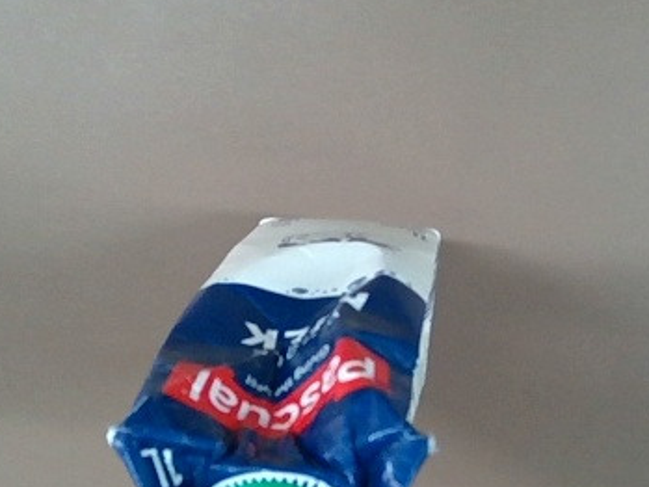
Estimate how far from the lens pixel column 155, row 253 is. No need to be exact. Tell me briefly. From where the picture was taken, pixel column 155, row 253 is about 39 cm away.
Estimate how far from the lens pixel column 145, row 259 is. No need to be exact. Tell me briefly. From where the picture was taken, pixel column 145, row 259 is about 39 cm away.
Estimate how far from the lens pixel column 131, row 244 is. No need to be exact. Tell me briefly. From where the picture was taken, pixel column 131, row 244 is about 39 cm away.
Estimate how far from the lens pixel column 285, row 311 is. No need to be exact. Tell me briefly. From where the picture was taken, pixel column 285, row 311 is about 15 cm away.
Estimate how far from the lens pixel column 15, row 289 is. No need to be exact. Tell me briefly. From where the picture was taken, pixel column 15, row 289 is about 40 cm away.
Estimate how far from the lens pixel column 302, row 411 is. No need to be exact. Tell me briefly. From where the picture was taken, pixel column 302, row 411 is about 13 cm away.
